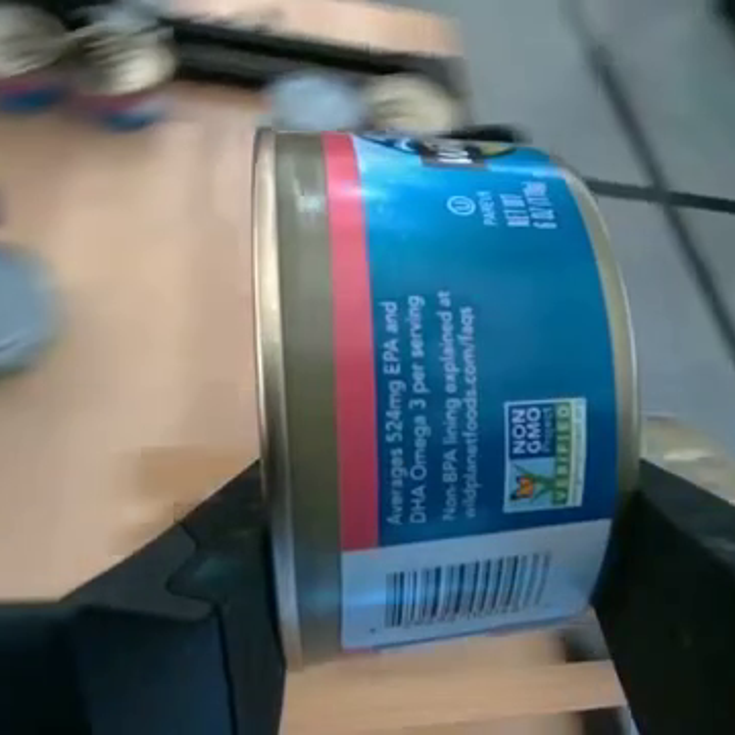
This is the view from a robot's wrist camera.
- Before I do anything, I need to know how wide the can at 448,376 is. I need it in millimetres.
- 44 millimetres
